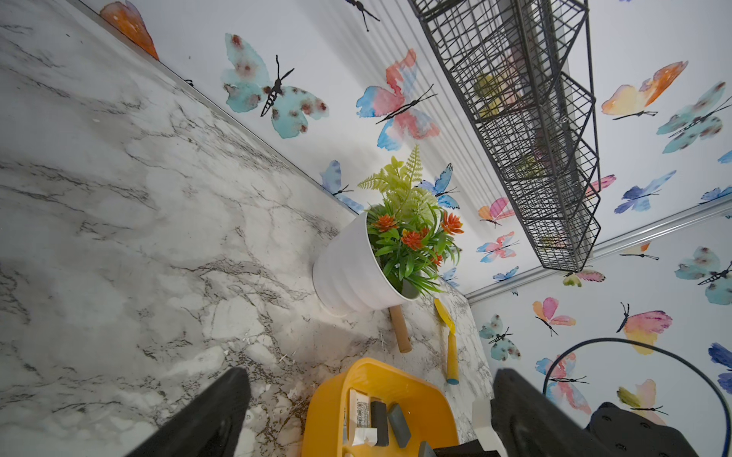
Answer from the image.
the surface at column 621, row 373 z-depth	27.3 inches
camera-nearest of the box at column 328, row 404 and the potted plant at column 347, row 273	the box
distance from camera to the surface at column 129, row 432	6.7 inches
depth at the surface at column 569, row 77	13.9 inches
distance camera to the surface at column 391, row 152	19.1 inches
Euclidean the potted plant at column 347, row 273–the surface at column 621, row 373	34.0 inches
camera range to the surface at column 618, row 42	15.0 inches
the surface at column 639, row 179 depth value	23.9 inches
